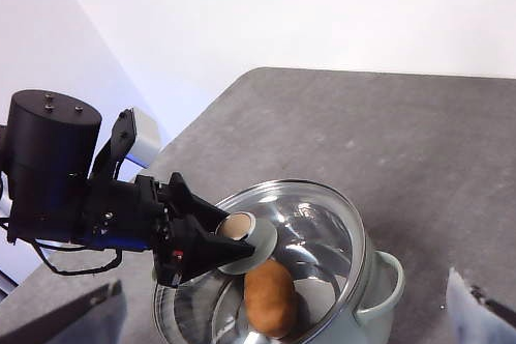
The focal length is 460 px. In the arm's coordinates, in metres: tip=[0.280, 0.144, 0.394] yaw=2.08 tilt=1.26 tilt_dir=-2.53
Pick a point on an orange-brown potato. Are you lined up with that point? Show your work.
Orange-brown potato: pixel (270, 298)
Going straight down, the gripper lands: below the picture
Offset right in the picture ≈ -0.105 m
Offset up in the picture ≈ 0.226 m
Picture right, in the arm's axes = (cos(yaw), sin(yaw)) = (cos(2.08), sin(2.08)) = (-0.487, 0.873)
Picture up, in the arm's axes = (-sin(yaw), cos(yaw)) = (-0.873, -0.487)
Move = offset right * picture right + offset up * picture up = -0.105 * (-0.487, 0.873) + 0.226 * (-0.873, -0.487) = (-0.146, -0.202) m
New position = tip + move = (0.280, 0.144) + (-0.146, -0.202) = (0.134, -0.058) m
Length of the move = sqrt((-0.146)^2 + (-0.202)^2) = 0.249 m
Lined up (within 0.02 m)? 0.249 >= 0.02, so no
